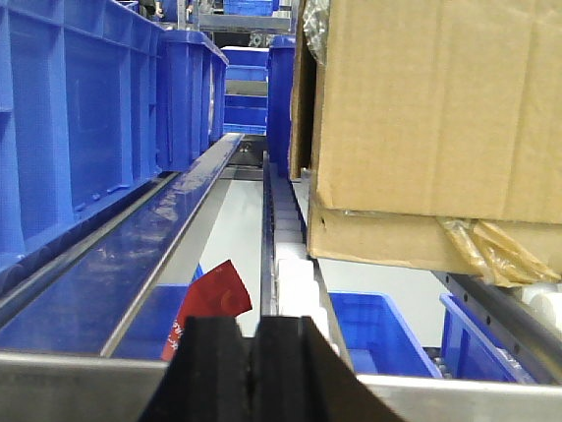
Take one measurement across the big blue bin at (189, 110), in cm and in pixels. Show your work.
Physical size ≈ 17.3 cm
Edges: (185, 169), (195, 31)
Size in pixels = √((195 - 185)² + (169 - 31)²) = 138 px
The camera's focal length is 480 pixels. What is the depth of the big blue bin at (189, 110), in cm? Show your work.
Distance = focal length × physical size / size in pixels = 480 × 17.3 / 138 = 60.2 cm
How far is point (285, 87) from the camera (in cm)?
62.8
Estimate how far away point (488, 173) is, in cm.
27.9
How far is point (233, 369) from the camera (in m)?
0.088
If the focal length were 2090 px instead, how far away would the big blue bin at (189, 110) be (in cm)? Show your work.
Distance = focal length × physical size / size in pixels = 2090 × 17.3 / 138 = 262.0 cm
